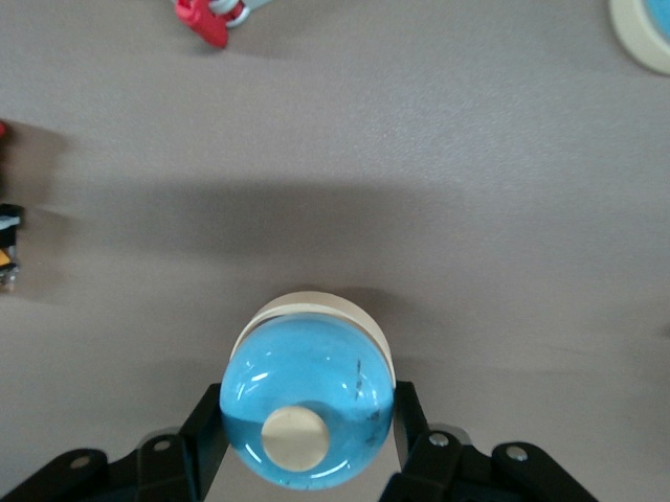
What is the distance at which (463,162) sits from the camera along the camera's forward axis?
15.9 cm

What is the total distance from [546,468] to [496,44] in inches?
5.55

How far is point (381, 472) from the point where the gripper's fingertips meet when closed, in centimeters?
5.7

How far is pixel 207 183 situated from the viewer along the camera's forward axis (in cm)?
16.7

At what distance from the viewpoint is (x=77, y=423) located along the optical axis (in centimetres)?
19.3

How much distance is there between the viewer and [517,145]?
0.156m

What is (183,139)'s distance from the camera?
16.5 cm

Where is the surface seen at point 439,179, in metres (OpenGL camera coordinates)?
(0.040, 0.029, -0.161)

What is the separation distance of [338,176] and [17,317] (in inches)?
6.34

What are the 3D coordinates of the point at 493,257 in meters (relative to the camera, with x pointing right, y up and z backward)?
(0.064, -0.002, -0.165)

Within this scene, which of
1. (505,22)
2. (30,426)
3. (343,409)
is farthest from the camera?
(30,426)

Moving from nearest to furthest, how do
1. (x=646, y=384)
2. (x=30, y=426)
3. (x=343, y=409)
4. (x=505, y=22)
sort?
(x=343, y=409), (x=505, y=22), (x=646, y=384), (x=30, y=426)

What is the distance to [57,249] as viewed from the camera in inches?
6.98

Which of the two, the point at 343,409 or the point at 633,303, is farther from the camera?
the point at 633,303

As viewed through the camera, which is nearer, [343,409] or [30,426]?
[343,409]

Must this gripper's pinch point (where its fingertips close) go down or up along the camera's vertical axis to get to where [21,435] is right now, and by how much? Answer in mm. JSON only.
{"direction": "down", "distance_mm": 30}

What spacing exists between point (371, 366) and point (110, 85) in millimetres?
150

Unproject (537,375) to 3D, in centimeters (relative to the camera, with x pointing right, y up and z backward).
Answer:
(8.6, -5.3, -17.2)

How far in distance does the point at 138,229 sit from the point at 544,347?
0.591 ft

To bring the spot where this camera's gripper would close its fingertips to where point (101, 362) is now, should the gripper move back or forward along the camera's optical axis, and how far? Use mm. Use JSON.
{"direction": "forward", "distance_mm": 22}

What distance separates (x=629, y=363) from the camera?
0.553 feet

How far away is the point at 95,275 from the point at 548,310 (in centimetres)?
19.5

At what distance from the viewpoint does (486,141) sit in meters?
0.157

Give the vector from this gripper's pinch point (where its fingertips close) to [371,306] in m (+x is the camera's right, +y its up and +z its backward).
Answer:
(0.025, 0.037, -0.008)

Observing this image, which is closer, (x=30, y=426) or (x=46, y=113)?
(x=46, y=113)

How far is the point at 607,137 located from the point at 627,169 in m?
0.015

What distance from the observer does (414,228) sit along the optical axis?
16.5 centimetres
